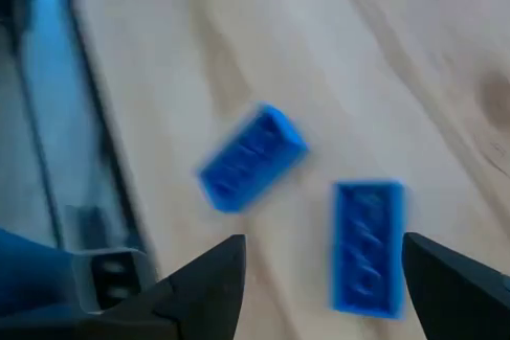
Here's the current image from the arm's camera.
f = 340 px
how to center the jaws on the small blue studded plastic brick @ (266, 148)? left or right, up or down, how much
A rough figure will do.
Left: 3 cm, up: 1 cm
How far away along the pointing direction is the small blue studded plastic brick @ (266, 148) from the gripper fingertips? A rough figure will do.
10 cm
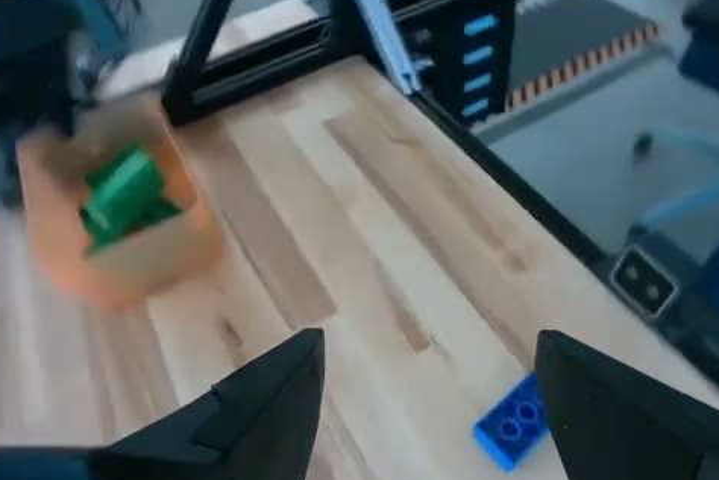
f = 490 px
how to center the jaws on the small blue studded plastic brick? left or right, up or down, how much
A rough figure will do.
Right: 6 cm, down: 14 cm
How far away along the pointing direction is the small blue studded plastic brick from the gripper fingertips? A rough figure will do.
16 cm
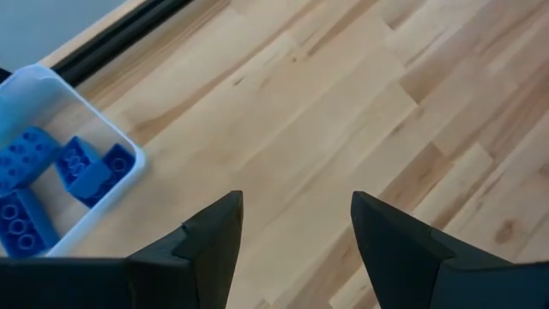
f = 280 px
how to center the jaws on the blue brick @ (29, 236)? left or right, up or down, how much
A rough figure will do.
Left: 24 cm, down: 10 cm
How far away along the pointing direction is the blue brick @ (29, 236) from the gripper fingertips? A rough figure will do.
12 cm
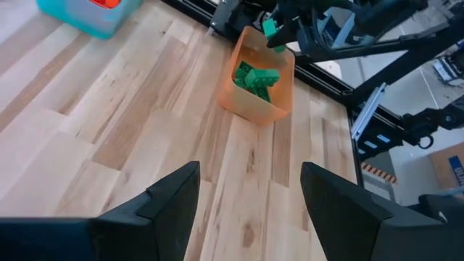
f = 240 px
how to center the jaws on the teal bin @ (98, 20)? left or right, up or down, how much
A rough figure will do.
Left: 22 cm, up: 10 cm
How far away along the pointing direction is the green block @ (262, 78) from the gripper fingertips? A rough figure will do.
36 cm
